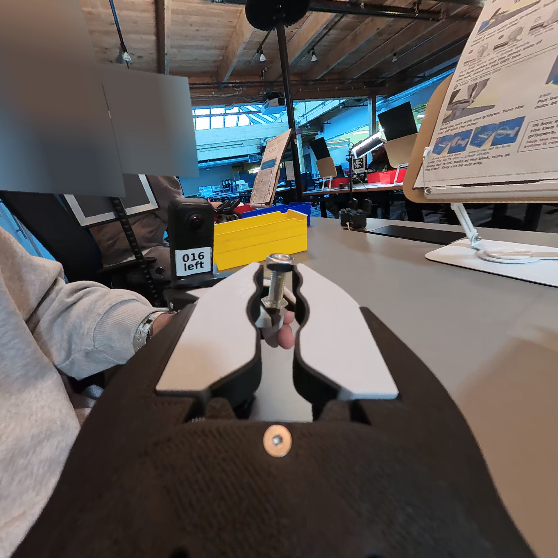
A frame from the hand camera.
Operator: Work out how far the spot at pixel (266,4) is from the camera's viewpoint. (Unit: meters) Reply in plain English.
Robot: The spot at pixel (266,4) appears at a camera distance of 1.408 m.
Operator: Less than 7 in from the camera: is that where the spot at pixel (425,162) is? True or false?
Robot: False.
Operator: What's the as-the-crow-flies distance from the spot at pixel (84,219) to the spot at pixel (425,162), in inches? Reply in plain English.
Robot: The spot at pixel (84,219) and the spot at pixel (425,162) are 35.5 in apart.
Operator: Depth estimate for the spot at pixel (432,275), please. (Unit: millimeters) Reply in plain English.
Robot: Relative to the camera, the spot at pixel (432,275) sits at a depth of 431 mm.
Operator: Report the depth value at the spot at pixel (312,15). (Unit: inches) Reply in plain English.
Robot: The z-distance from the camera to the spot at pixel (312,15) is 153.0 in.
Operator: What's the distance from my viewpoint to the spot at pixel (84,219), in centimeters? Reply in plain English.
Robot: Looking through the camera, the spot at pixel (84,219) is about 70.1 cm away.
